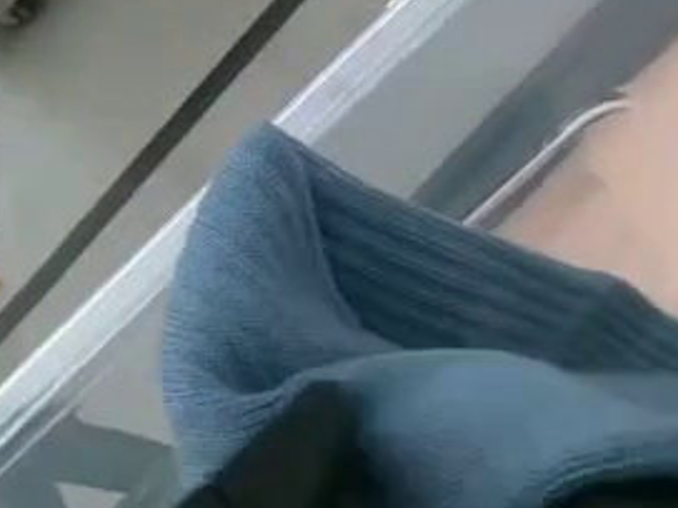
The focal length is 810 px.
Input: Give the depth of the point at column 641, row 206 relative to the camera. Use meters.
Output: 0.25 meters
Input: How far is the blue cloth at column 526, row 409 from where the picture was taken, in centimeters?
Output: 8 centimeters
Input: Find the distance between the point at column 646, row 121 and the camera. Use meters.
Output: 0.26 meters
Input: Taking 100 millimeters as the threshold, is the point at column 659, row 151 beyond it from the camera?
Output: yes
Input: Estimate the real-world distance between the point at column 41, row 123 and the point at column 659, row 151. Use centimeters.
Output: 182 centimeters
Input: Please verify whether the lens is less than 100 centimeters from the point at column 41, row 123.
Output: no
